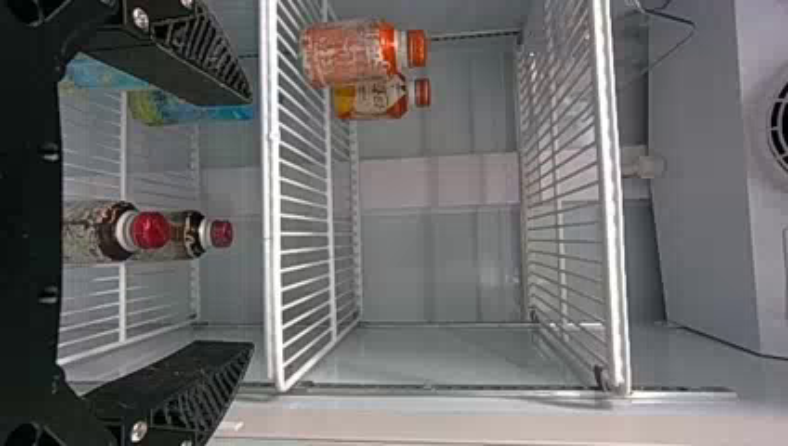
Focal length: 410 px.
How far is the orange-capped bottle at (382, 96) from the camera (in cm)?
54.4
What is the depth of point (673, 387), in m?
0.34
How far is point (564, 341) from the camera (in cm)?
47.0
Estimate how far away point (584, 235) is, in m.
0.65
